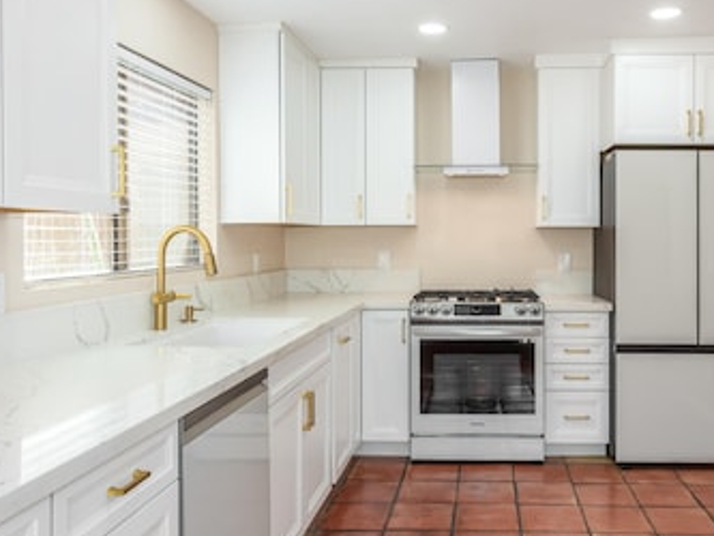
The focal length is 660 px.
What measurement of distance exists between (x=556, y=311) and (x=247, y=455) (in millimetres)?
2229

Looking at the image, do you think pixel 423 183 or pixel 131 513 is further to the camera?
pixel 423 183

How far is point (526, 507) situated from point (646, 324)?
1194 millimetres

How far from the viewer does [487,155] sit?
4.00 m

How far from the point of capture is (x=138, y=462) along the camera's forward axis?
139 cm

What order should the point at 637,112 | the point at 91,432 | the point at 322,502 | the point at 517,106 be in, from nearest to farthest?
the point at 91,432 → the point at 322,502 → the point at 637,112 → the point at 517,106

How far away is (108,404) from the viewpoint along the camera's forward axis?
1515mm

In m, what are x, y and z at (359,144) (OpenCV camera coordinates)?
(0.02, -0.77, 4.10)

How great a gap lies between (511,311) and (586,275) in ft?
2.95

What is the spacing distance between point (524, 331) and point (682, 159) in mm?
1265

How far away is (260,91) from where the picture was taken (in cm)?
342

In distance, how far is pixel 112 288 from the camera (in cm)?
249

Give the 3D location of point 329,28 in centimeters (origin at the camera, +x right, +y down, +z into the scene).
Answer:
(-14, -126, 345)

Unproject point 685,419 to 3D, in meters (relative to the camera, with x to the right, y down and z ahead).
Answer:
(1.79, 0.82, 3.49)

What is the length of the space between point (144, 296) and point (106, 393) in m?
1.07

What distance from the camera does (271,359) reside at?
6.95 ft

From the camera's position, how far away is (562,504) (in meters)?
3.11

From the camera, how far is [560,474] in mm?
3512

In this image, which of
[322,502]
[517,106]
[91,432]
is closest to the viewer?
[91,432]

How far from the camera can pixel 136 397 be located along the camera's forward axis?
5.14ft

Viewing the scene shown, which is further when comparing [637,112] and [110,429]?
[637,112]

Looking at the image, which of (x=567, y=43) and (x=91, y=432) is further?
(x=567, y=43)

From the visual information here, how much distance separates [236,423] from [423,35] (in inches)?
96.2
